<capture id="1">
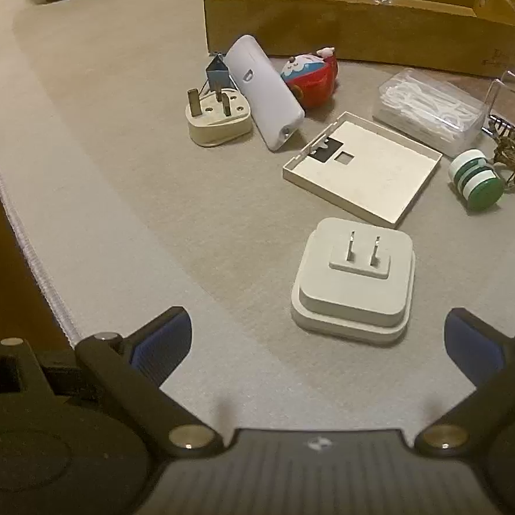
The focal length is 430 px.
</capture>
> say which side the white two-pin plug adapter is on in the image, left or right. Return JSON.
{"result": "right"}
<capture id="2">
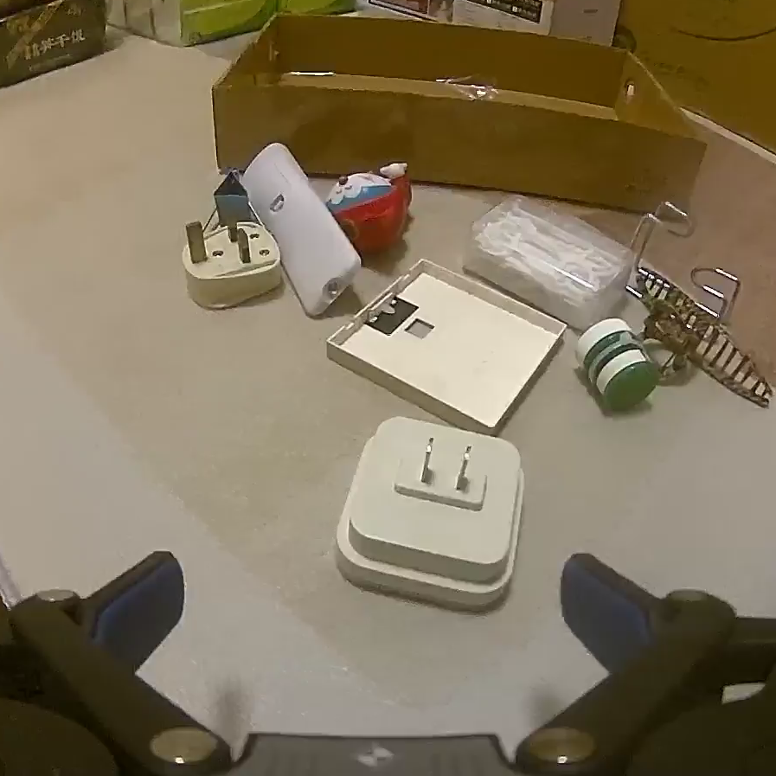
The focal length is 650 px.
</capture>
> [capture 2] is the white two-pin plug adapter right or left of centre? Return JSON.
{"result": "left"}
